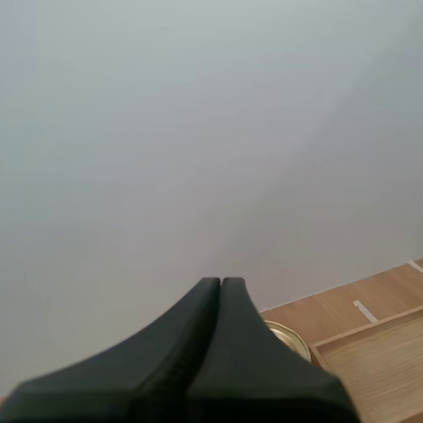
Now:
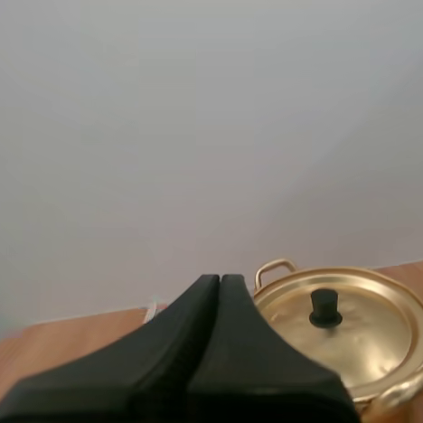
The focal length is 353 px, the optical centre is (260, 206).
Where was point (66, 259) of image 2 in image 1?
[31, 337]
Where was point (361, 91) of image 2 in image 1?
[260, 182]
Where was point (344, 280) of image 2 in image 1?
hidden
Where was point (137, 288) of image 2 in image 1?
[97, 349]
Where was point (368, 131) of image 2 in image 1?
[268, 209]
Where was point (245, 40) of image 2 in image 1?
[168, 155]
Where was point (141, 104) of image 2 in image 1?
[88, 209]
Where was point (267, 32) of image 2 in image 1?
[185, 148]
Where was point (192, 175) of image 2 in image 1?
[136, 257]
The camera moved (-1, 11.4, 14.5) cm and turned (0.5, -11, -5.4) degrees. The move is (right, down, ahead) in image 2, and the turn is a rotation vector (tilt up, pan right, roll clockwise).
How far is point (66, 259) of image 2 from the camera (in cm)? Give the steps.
Same point in image 1: (31, 337)
Lens distortion: small
Corrected for the turn = (31, 337) rotated by (-0.5, 11, 5.4) degrees = (107, 310)
Parallax in y = 310 − 259 = 51 px
Pixels from centre = 310 − 206 = 104 px
Depth = (focal length × move down − pixels from centre × move ahead) / parallax = (353 × 11.4 − 104 × 14.5) / 51 = (4024.2 − 1508) / 51 = 2516.2 / 51 = 49.3 cm
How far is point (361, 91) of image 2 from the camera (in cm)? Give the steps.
Same point in image 1: (260, 182)
Lens distortion: small
Corrected for the turn = (260, 182) rotated by (-0.5, 11, 5.4) degrees = (331, 188)
Parallax in y = 188 − 91 = 97 px
Pixels from centre = 188 − 206 = -18 px
Depth = (focal length × move down − pixels from centre × move ahead) / parallax = (353 × 11.4 − (-18) × 14.5) / 97 = (4024.2 − (-261)) / 97 = 4285.2 / 97 = 44.2 cm
